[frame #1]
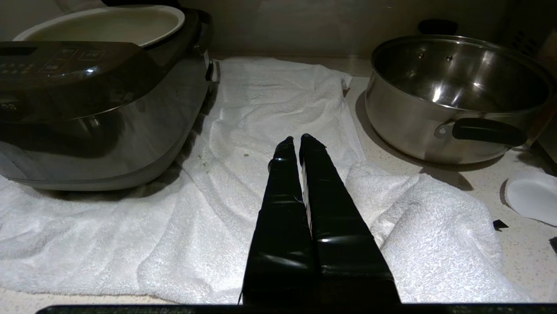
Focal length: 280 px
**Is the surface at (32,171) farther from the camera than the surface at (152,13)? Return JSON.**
{"value": false}

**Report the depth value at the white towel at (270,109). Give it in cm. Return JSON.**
{"value_cm": 51.6}

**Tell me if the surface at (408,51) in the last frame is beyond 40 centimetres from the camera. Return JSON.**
{"value": true}

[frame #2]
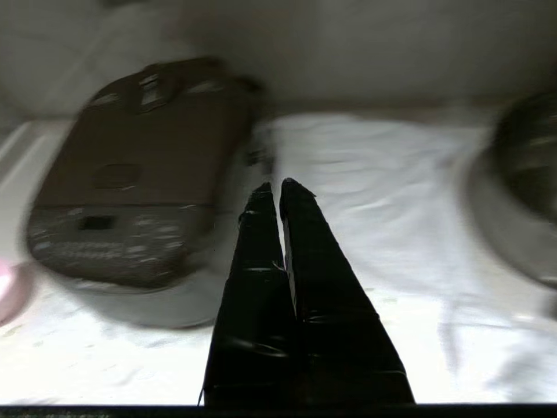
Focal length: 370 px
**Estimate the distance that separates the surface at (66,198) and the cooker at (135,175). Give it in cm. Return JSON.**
{"value_cm": 8.9}

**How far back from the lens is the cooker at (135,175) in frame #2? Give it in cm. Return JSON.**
{"value_cm": 40.6}

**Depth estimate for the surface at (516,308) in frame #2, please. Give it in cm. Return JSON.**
{"value_cm": 44.7}

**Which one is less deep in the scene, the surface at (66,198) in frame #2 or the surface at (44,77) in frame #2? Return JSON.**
{"value": "surface at (66,198) in frame #2"}

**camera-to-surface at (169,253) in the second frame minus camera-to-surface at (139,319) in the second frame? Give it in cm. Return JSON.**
{"value_cm": -8.2}

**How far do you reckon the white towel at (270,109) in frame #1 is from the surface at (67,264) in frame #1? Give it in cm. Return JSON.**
{"value_cm": 36.9}

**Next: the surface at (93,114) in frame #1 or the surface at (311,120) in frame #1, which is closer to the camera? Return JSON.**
{"value": "surface at (93,114) in frame #1"}

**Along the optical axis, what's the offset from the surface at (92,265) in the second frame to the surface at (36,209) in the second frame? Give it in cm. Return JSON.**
{"value_cm": 5.9}

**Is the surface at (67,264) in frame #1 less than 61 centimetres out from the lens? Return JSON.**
{"value": true}

